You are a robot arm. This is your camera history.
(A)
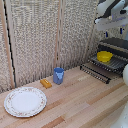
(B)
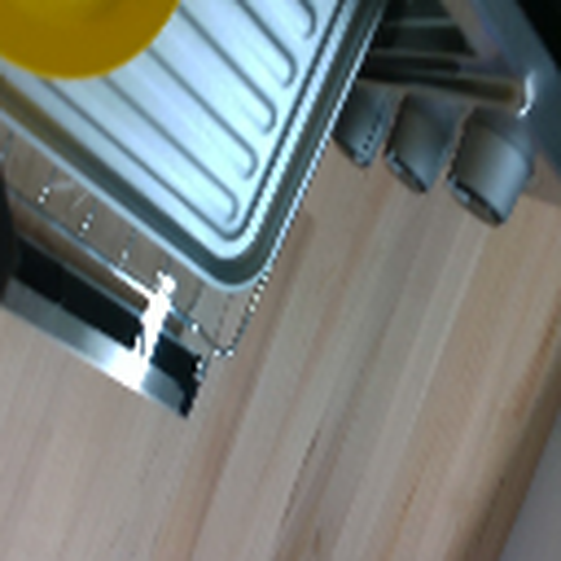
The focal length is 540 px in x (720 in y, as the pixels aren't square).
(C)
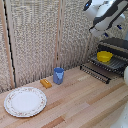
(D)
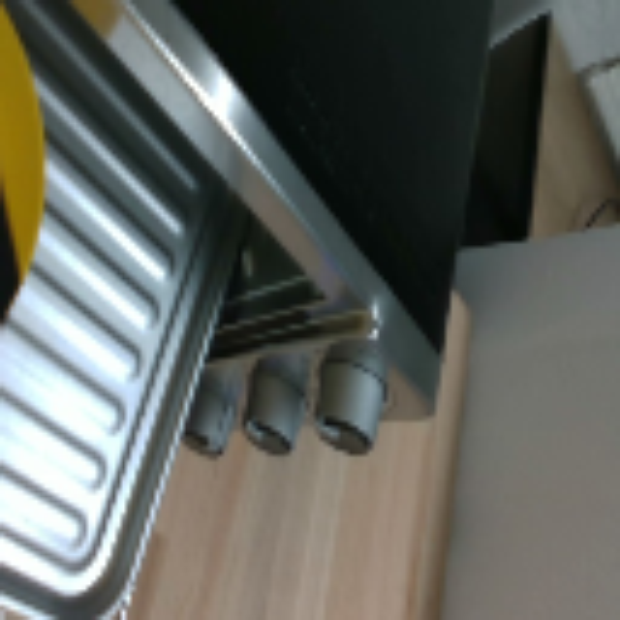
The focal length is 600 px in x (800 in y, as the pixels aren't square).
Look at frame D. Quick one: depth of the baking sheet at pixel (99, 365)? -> roughly 303 millimetres
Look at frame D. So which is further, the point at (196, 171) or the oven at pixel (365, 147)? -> the point at (196, 171)
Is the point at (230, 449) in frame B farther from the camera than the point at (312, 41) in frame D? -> yes
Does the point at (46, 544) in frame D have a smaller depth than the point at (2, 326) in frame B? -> yes
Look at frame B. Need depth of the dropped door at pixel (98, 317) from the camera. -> roughly 357 millimetres
